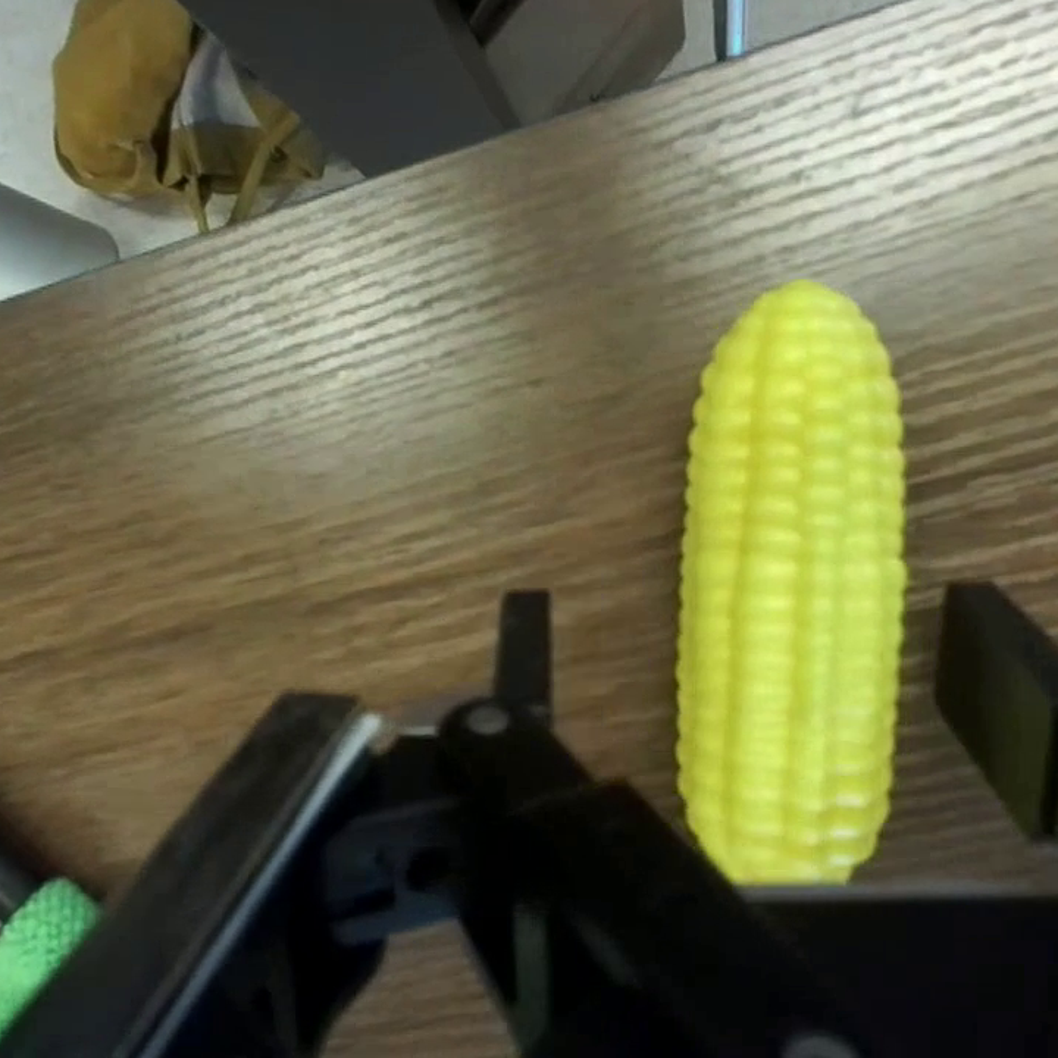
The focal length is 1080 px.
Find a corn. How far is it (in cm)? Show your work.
Pixel: (792, 573)
Opposite edges: (678, 577), (907, 588)
Apparent size = √((907 - 678)² + (588 - 577)²) = 229 px
Real size ≈ 3.7 cm
Depth = focal length · real size / apparent size = 1080 · 3.7 / 229 = 17.4 cm
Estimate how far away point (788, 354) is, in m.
0.173
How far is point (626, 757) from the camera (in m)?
0.201
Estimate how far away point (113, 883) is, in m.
0.217
